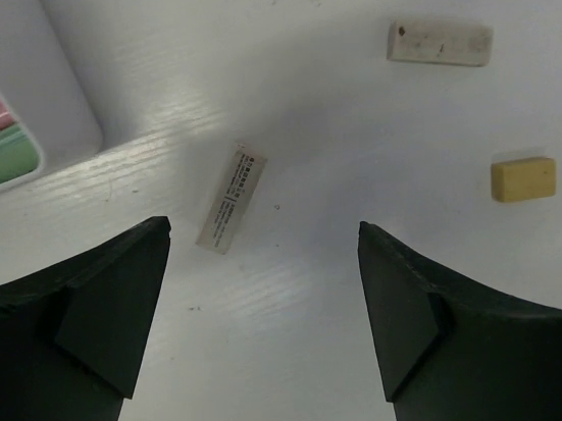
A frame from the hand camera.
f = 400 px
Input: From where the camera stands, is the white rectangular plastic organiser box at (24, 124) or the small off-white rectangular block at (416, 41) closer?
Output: The white rectangular plastic organiser box.
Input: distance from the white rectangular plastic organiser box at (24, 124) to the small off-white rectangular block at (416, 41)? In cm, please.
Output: 18.3 cm.
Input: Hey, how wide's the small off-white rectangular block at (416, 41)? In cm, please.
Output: 2.2 cm.
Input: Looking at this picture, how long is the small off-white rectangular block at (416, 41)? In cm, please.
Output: 5.6 cm.
